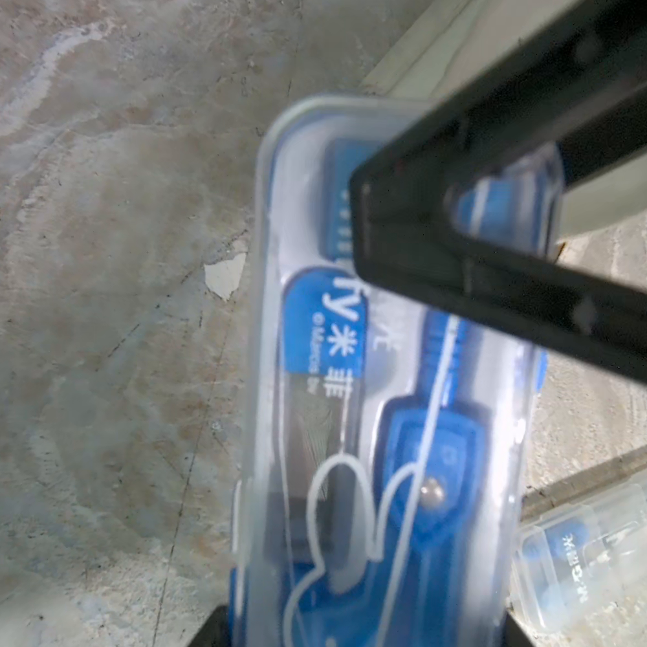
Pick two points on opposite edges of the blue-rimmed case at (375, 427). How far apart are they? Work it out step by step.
Real size: about 4.9 cm
Edges: (245, 419), (524, 437)
Size in the image = sqrt((524 - 245)^2 + (437 - 419)^2) = 280 px
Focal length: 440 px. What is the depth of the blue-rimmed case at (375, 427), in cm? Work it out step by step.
Distance = focal length * real size / size in the image = 440 * 4.9 / 280 = 7.7 cm
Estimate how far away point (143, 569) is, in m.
0.154
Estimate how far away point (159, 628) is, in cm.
15.2
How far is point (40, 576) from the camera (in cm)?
14.4
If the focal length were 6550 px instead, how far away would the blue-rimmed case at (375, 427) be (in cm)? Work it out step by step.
Distance = focal length * real size / size in the image = 6550 * 4.9 / 280 = 114.6 cm
